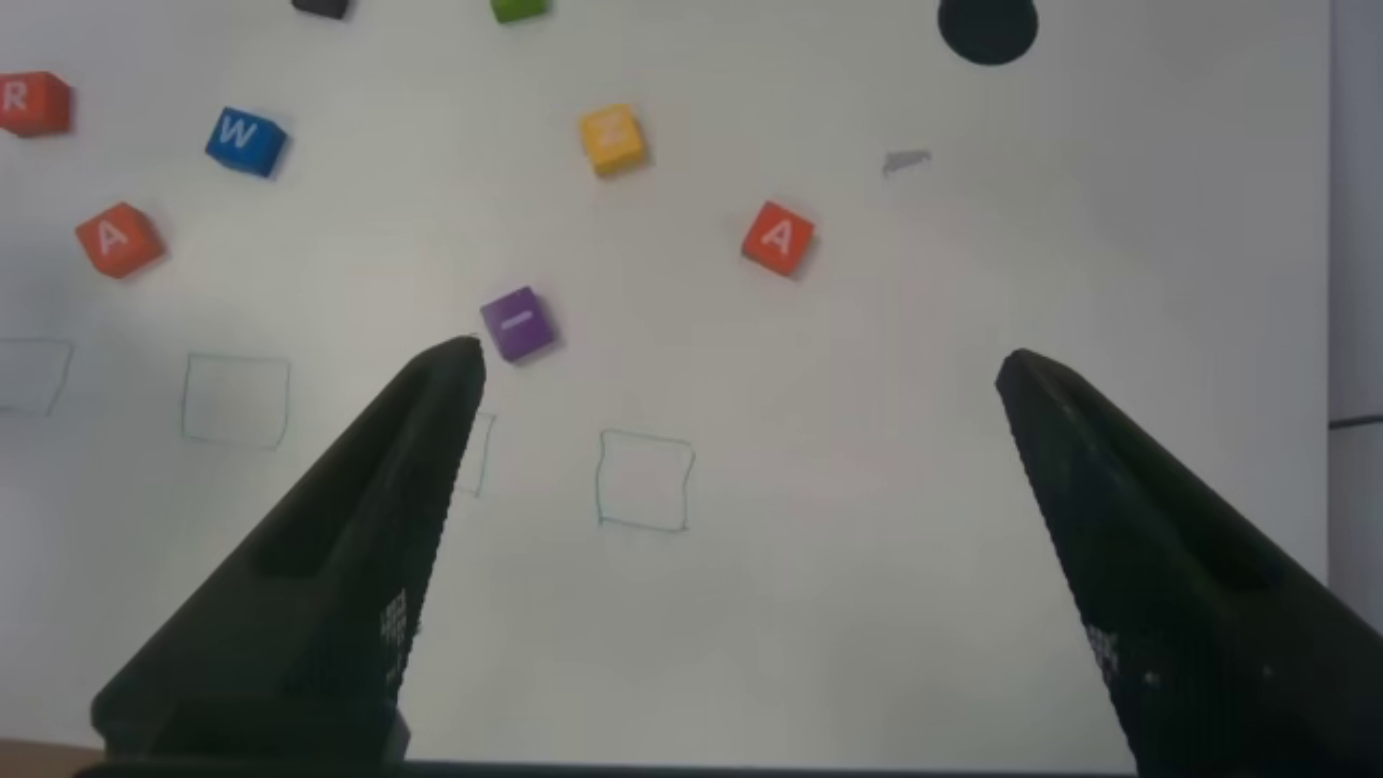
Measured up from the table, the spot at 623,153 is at 1.7 centimeters.
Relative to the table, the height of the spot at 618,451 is 0.0 centimeters.
